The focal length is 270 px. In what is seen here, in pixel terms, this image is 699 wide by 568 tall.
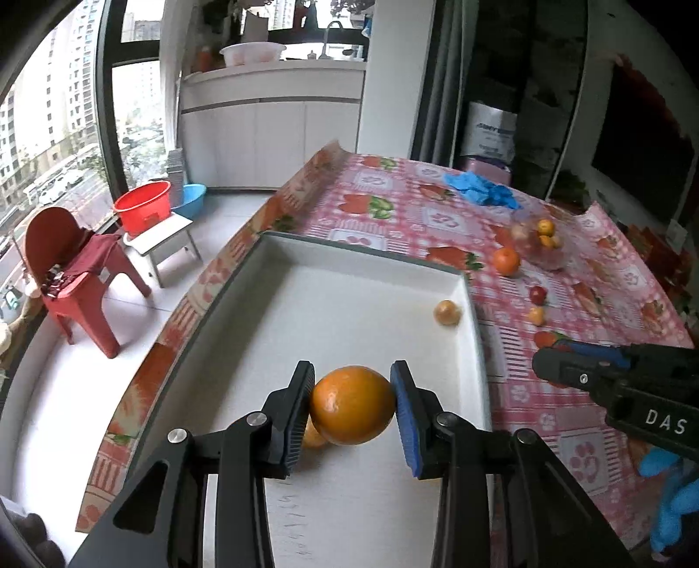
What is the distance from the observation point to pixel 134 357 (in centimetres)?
74.0

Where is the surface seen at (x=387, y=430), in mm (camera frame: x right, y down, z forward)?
(25, 93, 174)

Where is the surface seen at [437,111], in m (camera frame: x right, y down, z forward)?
(0.413, -0.913, 1.032)

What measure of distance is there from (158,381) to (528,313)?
0.373m

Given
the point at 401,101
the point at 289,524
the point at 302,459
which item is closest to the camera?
the point at 289,524

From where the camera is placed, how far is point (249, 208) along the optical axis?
1481 millimetres

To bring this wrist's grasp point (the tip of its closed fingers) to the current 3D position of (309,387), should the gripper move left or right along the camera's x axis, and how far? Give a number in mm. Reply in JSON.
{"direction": "left", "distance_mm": 18}

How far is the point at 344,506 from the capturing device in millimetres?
132

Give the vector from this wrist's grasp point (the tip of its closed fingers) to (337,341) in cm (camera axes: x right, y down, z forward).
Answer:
(-1.2, 0.1, 9.4)

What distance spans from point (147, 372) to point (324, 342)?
14.7 cm

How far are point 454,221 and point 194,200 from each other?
1504 millimetres

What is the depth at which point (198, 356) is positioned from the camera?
0.580 feet

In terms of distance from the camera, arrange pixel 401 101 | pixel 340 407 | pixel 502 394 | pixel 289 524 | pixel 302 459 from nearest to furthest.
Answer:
pixel 340 407
pixel 289 524
pixel 302 459
pixel 502 394
pixel 401 101

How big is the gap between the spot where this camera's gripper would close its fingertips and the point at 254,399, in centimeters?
9.4

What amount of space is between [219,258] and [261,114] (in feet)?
4.724

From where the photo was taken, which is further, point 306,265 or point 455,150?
point 455,150

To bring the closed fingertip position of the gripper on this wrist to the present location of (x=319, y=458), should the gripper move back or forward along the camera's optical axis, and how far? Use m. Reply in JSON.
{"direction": "forward", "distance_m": 0.023}

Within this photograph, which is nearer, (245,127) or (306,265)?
(306,265)

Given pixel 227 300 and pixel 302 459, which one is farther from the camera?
pixel 227 300

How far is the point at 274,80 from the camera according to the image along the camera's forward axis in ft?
3.447

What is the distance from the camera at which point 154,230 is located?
97.6 centimetres

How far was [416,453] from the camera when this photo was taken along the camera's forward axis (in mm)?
69

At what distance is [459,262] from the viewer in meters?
0.332

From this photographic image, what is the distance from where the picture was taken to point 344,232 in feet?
1.159

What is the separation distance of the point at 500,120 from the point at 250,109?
4.433 feet

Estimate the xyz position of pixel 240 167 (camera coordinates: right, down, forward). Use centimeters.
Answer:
(-70.0, -82.7, 144.4)

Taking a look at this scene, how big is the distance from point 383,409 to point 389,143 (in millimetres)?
1387
